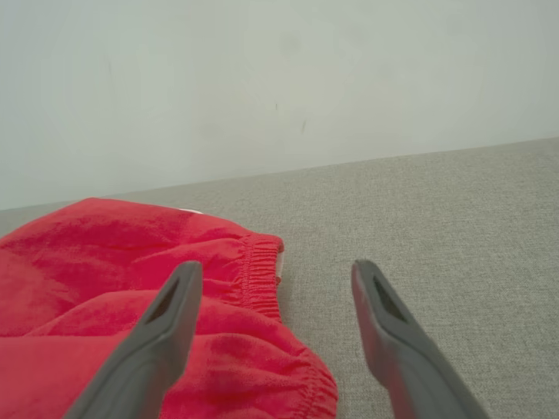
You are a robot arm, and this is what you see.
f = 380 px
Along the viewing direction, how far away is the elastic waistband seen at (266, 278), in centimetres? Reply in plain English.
The elastic waistband seen at (266, 278) is at a depth of 19.1 centimetres.
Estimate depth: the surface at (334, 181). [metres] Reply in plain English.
Relative to the camera, the surface at (334, 181) sits at a depth of 0.359 metres.
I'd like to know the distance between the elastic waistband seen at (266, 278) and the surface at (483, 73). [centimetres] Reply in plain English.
Measured in 3D, the distance from the elastic waistband seen at (266, 278) to the surface at (483, 73) is 43.5 centimetres.
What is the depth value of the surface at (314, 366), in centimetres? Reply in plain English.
In camera coordinates, the surface at (314, 366) has a depth of 13.6 centimetres.
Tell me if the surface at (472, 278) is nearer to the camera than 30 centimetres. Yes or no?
yes
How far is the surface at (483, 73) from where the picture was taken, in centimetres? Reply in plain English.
The surface at (483, 73) lies at roughly 47.8 centimetres from the camera.
